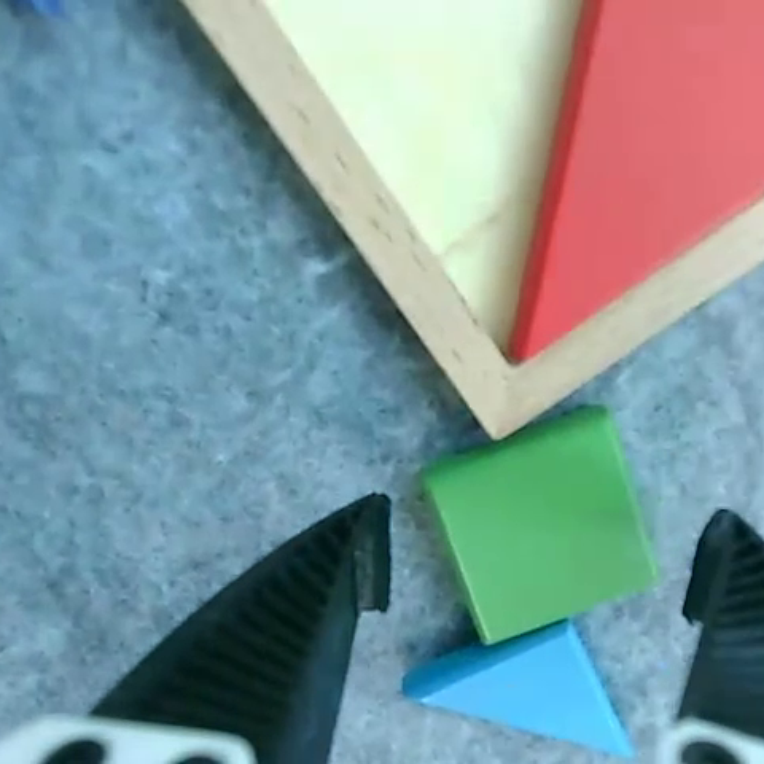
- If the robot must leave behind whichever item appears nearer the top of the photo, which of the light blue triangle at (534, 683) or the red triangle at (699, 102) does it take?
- The light blue triangle.
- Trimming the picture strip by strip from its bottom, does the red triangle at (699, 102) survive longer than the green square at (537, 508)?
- Yes.
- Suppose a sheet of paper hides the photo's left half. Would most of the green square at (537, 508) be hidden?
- No.
